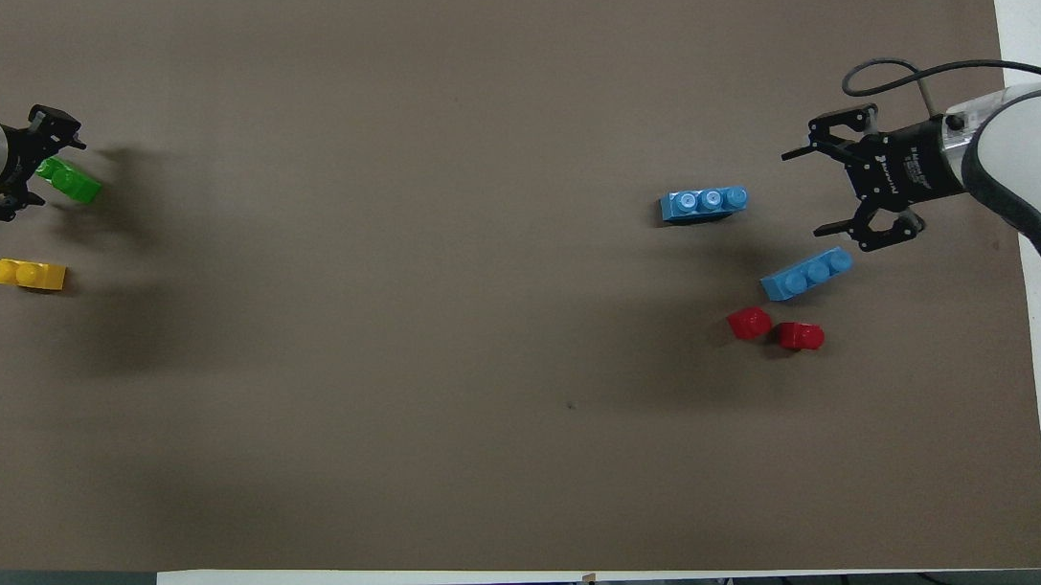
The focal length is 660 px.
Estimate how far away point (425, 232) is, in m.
0.864
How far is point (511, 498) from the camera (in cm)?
81.9
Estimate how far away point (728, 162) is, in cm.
87.2
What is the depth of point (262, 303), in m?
0.848
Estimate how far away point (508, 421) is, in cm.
83.1
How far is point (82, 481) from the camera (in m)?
0.815
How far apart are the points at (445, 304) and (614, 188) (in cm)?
27.2
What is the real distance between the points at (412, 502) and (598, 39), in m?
0.651
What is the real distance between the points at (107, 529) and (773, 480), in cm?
82.9
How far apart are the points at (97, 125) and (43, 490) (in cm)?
47.0
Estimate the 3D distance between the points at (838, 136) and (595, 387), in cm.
39.9
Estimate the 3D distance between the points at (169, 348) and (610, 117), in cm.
65.1
